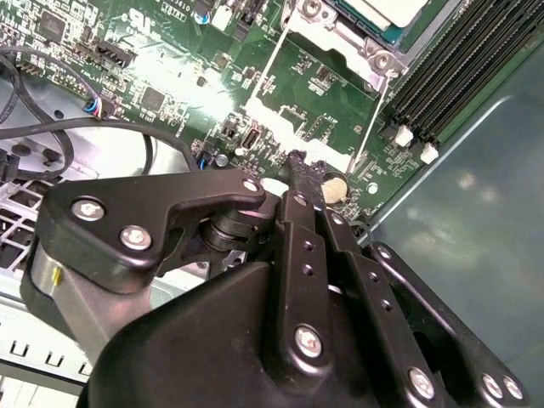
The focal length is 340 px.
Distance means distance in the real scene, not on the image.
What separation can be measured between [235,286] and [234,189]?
3.9 centimetres

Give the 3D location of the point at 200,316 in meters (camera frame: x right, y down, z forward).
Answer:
(-0.014, 0.022, 0.065)

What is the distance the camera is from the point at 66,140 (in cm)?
19.4

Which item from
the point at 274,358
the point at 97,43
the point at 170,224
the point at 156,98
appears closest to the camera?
the point at 274,358

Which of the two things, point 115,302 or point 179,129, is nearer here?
point 115,302

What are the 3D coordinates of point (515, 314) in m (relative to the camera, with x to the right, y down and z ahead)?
(0.096, 0.044, 0.131)

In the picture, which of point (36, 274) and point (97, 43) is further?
point (97, 43)

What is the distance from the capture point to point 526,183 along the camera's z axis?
152 mm

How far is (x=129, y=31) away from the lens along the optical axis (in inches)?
6.81

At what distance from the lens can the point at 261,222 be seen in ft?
0.373

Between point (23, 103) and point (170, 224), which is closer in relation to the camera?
point (170, 224)

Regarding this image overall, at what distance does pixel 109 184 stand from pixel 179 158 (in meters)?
0.152

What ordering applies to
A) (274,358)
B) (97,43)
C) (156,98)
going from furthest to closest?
(156,98), (97,43), (274,358)

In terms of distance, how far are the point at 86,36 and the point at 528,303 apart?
23.5cm

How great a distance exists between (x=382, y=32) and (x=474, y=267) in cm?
12.3

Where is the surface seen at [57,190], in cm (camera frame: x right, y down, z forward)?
(-4.6, -0.2, 7.2)

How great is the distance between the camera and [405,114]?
7.60 inches

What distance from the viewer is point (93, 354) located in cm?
6.4

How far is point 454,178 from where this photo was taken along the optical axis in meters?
0.192

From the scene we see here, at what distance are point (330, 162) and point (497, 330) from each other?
0.324 feet

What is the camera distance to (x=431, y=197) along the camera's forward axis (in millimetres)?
201

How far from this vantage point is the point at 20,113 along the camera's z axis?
0.687 feet
